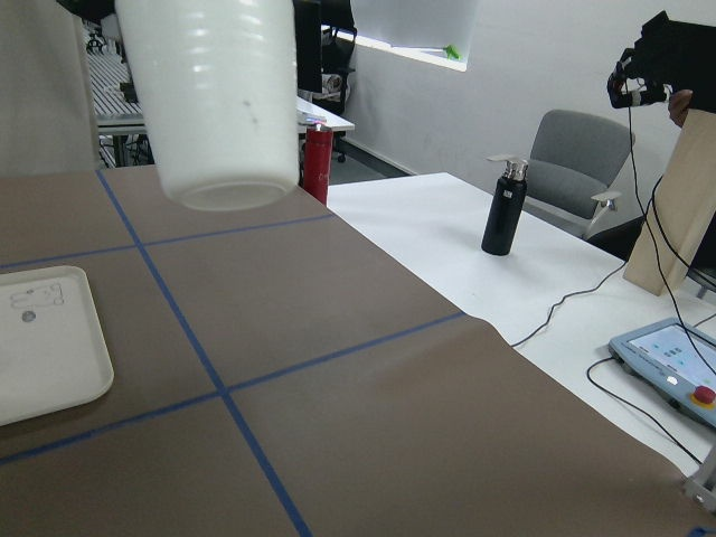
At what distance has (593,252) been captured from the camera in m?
1.350

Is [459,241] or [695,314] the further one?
[459,241]

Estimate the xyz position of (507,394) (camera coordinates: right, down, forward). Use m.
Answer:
(0.190, 0.164, 0.666)

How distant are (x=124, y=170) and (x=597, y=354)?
1084 mm

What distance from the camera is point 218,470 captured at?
51.9 cm

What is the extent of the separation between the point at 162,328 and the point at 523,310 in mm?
699

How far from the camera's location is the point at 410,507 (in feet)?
1.657

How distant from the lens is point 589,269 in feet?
4.136

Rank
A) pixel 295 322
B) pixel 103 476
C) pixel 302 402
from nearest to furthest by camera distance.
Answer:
pixel 103 476 → pixel 302 402 → pixel 295 322

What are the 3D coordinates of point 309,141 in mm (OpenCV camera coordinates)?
(-121, -303, 1252)

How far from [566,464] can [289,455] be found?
1.004 feet

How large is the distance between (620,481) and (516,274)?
0.669 m

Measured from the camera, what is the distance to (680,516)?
529 millimetres

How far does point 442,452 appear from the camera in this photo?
0.570 metres

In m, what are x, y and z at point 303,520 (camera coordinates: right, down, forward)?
(-0.052, 0.236, 0.481)

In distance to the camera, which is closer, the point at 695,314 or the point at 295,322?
the point at 295,322

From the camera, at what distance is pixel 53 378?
600 mm

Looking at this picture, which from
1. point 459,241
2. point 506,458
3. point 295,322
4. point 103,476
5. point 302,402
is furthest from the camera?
point 459,241

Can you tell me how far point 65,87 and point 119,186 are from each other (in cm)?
69.2

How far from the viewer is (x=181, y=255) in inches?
34.90

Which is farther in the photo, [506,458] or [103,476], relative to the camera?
[506,458]

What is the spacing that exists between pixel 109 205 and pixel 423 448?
2.610ft

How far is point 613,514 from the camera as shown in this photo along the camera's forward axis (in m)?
0.523
